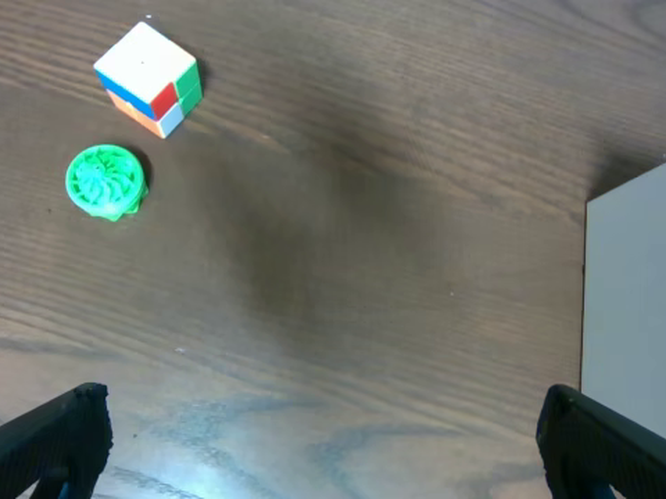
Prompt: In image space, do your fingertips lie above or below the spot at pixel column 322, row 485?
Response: The fingertips appear above the spot at pixel column 322, row 485 in the frame.

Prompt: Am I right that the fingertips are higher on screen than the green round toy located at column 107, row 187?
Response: No.

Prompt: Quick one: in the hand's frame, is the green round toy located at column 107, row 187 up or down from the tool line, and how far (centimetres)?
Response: The up/down offset of the green round toy located at column 107, row 187 from the tool axis, in gripper coordinates, is 2.7 centimetres down.

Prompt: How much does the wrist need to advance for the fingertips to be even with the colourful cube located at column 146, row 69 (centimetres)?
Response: It's 26.4 centimetres.

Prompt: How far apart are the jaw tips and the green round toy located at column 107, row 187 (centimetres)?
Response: The green round toy located at column 107, row 187 is 27.4 centimetres away.

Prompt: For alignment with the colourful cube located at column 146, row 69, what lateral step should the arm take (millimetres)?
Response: Roughly 119 millimetres left for the colourful cube located at column 146, row 69.

